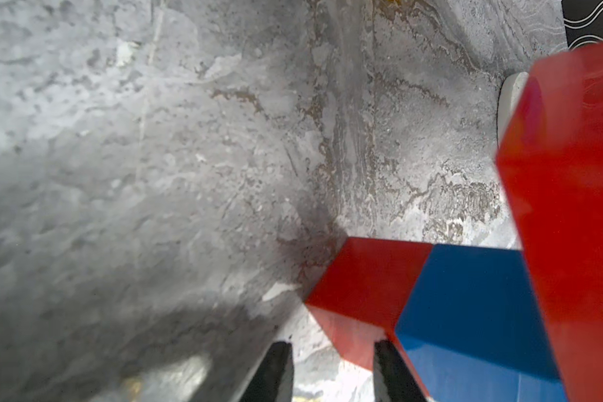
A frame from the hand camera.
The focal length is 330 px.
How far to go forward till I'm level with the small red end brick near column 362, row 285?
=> 2 centimetres
